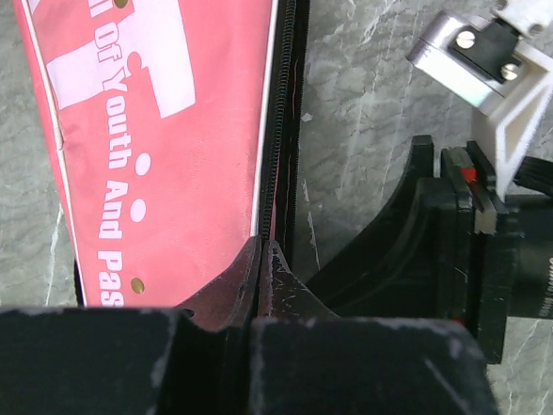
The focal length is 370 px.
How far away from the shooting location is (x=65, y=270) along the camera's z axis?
0.241m

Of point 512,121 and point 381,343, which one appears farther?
point 512,121

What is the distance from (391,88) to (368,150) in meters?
0.046

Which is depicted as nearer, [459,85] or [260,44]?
[459,85]

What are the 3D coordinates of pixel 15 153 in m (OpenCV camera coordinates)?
(-0.168, -0.035, 0.236)

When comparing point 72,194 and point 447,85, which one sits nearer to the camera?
point 447,85

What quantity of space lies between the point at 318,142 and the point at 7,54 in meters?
0.208

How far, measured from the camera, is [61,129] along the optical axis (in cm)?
20.6

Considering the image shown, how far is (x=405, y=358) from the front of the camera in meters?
0.032

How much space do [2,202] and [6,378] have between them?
257 mm

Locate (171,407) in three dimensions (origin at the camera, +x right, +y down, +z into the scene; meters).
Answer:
(-0.011, 0.021, 0.038)

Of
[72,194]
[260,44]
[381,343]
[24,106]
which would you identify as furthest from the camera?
[24,106]

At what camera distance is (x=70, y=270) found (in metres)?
0.241

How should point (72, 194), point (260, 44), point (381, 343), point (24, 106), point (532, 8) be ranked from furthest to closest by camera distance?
1. point (24, 106)
2. point (72, 194)
3. point (260, 44)
4. point (532, 8)
5. point (381, 343)

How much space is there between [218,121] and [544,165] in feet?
0.453

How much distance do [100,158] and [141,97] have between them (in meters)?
0.041

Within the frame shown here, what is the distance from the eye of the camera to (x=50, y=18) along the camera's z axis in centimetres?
20.3

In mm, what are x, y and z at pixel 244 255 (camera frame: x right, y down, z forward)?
(-11, 16, 122)

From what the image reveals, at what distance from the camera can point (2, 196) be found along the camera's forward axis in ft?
0.775

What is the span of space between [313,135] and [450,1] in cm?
13.9

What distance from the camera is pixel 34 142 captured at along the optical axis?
237 mm

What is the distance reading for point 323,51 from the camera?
25.1cm

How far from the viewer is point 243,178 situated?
16.1 centimetres
